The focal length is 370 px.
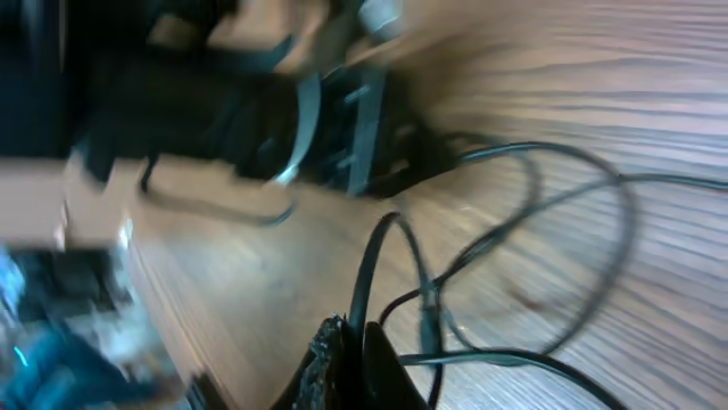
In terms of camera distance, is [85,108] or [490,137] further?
[490,137]

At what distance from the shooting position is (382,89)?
17.8 centimetres

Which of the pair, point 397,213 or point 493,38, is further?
point 397,213

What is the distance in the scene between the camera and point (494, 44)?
10.63 inches

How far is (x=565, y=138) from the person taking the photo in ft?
0.77

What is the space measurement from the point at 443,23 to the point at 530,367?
0.26 metres

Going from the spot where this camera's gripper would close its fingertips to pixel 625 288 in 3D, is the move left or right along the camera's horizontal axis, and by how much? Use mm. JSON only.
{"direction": "right", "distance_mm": 151}

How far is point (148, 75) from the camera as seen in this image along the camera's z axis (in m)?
0.15

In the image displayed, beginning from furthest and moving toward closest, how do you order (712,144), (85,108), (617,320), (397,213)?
(397,213), (617,320), (712,144), (85,108)

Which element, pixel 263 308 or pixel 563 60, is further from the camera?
pixel 263 308

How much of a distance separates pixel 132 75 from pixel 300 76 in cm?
7.4

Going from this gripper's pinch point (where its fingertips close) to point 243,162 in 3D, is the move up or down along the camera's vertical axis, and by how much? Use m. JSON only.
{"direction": "up", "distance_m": 0.054}

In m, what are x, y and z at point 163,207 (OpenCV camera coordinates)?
(-0.354, 0.009, 0.658)

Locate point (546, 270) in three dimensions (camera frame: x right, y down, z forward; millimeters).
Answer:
(120, 43, 237)

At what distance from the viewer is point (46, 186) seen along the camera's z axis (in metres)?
0.69

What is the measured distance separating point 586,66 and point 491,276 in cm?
14.8

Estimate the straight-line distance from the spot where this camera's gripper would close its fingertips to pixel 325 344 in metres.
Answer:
0.02

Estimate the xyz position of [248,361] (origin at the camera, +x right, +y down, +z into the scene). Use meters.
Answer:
(-0.137, 0.194, 0.450)

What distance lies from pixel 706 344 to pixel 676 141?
0.10 metres

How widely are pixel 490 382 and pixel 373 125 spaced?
0.648 feet

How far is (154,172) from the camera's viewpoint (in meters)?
0.70

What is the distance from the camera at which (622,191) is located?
0.697 ft

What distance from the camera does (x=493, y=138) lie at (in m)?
0.27

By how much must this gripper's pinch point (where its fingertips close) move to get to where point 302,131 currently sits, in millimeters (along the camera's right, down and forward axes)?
(-28, -69, 83)

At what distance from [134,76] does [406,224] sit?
0.22 meters

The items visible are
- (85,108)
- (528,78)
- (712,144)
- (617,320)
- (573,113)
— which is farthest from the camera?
(528,78)

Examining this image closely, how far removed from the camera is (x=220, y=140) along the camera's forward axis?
0.17 m
